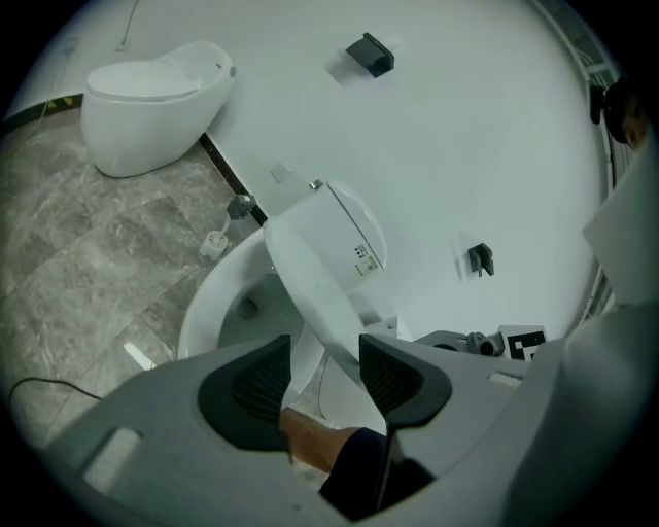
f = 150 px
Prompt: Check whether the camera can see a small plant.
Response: No.

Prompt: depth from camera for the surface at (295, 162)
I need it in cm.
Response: 73.5 centimetres.

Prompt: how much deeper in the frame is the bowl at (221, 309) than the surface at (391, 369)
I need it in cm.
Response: 18.5 centimetres.

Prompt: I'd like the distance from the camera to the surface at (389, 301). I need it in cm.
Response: 104.1 centimetres.

